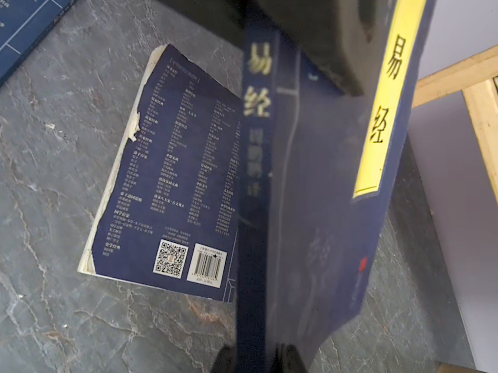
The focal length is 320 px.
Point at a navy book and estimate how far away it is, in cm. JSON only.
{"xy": [161, 241], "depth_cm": 26.0}
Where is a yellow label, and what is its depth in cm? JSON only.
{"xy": [395, 76], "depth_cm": 12.5}
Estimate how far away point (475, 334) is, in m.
0.56
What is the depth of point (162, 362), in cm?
25.6
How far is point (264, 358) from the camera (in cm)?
7.2
